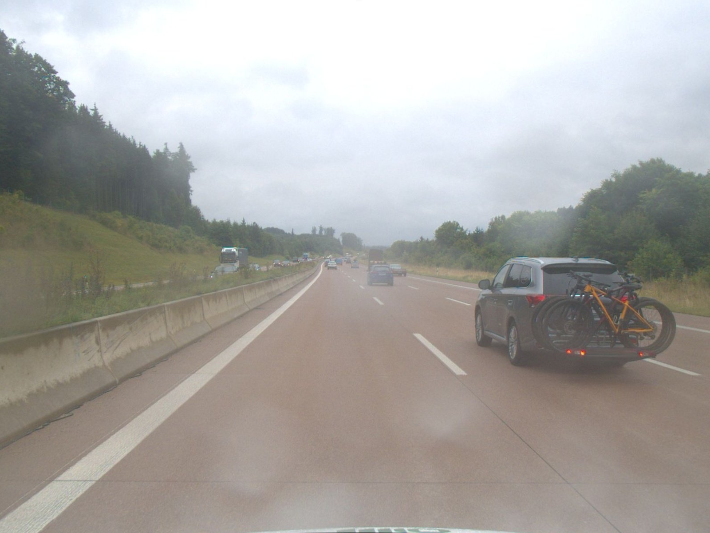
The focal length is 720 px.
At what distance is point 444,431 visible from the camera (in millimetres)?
6750

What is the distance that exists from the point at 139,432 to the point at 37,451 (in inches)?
36.1

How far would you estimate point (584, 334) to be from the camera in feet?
28.9

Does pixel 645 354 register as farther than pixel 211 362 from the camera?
No

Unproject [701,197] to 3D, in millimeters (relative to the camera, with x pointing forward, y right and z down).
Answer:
(70243, 34040, -6442)

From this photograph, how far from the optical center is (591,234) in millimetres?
71413

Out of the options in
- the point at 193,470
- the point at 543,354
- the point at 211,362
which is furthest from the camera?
the point at 211,362

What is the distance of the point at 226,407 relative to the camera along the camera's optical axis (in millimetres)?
7662

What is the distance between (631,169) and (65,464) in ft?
259

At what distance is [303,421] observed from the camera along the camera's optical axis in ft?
23.1

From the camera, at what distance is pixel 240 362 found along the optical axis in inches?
447

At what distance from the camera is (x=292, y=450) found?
5971 millimetres

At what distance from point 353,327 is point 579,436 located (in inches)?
444

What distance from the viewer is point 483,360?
1155 cm

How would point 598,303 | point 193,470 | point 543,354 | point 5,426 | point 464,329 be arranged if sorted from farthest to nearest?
point 464,329
point 543,354
point 598,303
point 5,426
point 193,470

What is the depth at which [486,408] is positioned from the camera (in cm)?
773

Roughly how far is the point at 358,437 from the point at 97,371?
12.2 feet

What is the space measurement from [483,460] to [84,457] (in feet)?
10.4

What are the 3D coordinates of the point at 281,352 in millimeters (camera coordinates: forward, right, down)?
(12383, -1267, 1421)

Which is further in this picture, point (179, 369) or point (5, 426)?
point (179, 369)

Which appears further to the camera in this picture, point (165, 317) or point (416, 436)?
point (165, 317)

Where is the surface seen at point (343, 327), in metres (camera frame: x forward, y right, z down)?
(17.45, -0.27, 1.42)

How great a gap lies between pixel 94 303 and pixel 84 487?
6599 millimetres
